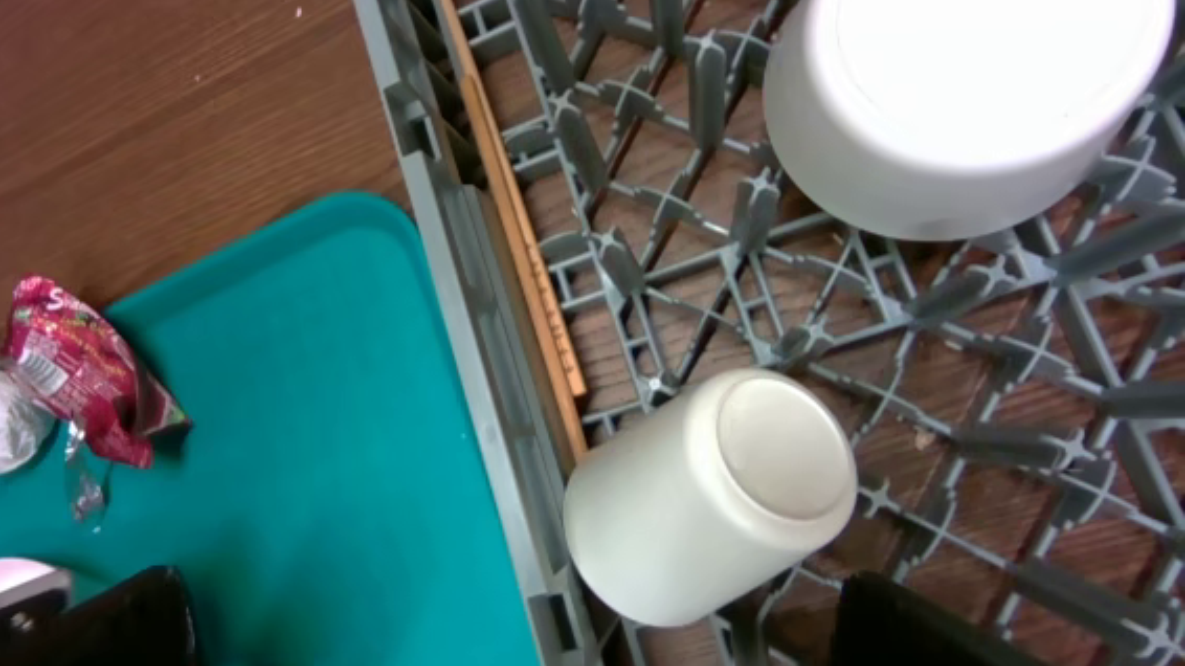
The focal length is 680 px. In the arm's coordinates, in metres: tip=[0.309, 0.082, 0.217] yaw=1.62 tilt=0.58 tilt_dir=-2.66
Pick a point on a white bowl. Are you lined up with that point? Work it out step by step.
White bowl: pixel (957, 89)
Spot straight below the gripper: (613, 503)
Gap right in the image ≈ 0.104 m
Gap up in the image ≈ 0.125 m
Image right, in the arm's axes = (cos(yaw), sin(yaw)) = (cos(1.62), sin(1.62)) = (-0.049, 0.999)
Image up, in the arm's axes = (-sin(yaw), cos(yaw)) = (-0.999, -0.049)
Move = gap right × image right + gap up × image up = 0.104 × (-0.049, 0.999) + 0.125 × (-0.999, -0.049) = (-0.130, 0.098) m
New position = tip + move = (0.309, 0.082) + (-0.130, 0.098) = (0.179, 0.180) m
Distance to move = √((-0.130)² + 0.098²) = 0.163 m
Lined up (within 0.02 m)? 0.163 ≥ 0.02, so no
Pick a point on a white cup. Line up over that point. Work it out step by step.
White cup: pixel (704, 497)
Spot straight below the gripper: (613, 503)
Gap right in the image ≈ 0.027 m
Gap up in the image ≈ 0.004 m
Image right, in the arm's axes = (cos(yaw), sin(yaw)) = (cos(1.62), sin(1.62)) = (-0.049, 0.999)
Image up, in the arm's axes = (-sin(yaw), cos(yaw)) = (-0.999, -0.049)
Move = gap right × image right + gap up × image up = 0.027 × (-0.049, 0.999) + 0.004 × (-0.999, -0.049) = (-0.005, 0.027) m
New position = tip + move = (0.309, 0.082) + (-0.005, 0.027) = (0.304, 0.109) m
Distance to move = √((-0.005)² + 0.027²) = 0.027 m
Lined up before the move (within 0.02 m)? 0.027 ≥ 0.02, so no
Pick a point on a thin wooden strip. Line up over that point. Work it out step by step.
Thin wooden strip: pixel (516, 233)
Spot straight below the gripper: (613, 503)
Gap right in the image ≈ -0.053 m
Gap up in the image ≈ 0.111 m
Image right, in the arm's axes = (cos(yaw), sin(yaw)) = (cos(1.62), sin(1.62)) = (-0.049, 0.999)
Image up, in the arm's axes = (-sin(yaw), cos(yaw)) = (-0.999, -0.049)
Move = gap right × image right + gap up × image up = -0.053 × (-0.049, 0.999) + 0.111 × (-0.999, -0.049) = (-0.108, -0.058) m
New position = tip + move = (0.309, 0.082) + (-0.108, -0.058) = (0.201, 0.024) m
Distance to move = √((-0.108)² + (-0.058)²) = 0.123 m
Lined up before the move (within 0.02 m)? 0.123 ≥ 0.02, so no
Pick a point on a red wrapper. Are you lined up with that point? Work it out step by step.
Red wrapper: pixel (76, 371)
Spot straight below the gripper: (613, 503)
Gap right in the image ≈ -0.309 m
Gap up in the image ≈ 0.051 m
Image right, in the arm's axes = (cos(yaw), sin(yaw)) = (cos(1.62), sin(1.62)) = (-0.049, 0.999)
Image up, in the arm's axes = (-sin(yaw), cos(yaw)) = (-0.999, -0.049)
Move = gap right × image right + gap up × image up = -0.309 × (-0.049, 0.999) + 0.051 × (-0.999, -0.049) = (-0.036, -0.311) m
New position = tip + move = (0.309, 0.082) + (-0.036, -0.311) = (0.273, -0.229) m
Distance to move = √((-0.036)² + (-0.311)²) = 0.313 m
Lined up (within 0.02 m)? 0.313 ≥ 0.02, so no
